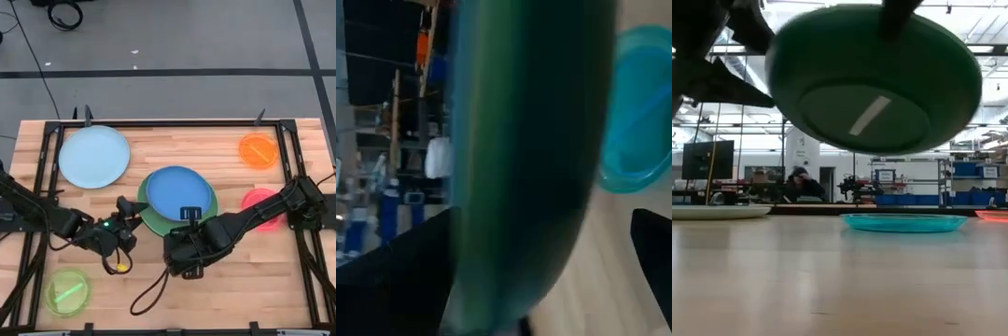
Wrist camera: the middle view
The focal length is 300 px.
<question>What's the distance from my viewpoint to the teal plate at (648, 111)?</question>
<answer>26.5 cm.</answer>
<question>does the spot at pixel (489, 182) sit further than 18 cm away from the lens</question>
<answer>No.</answer>
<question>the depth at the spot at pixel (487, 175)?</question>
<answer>7.7 cm.</answer>
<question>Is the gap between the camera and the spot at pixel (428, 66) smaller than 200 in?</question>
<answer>Yes.</answer>
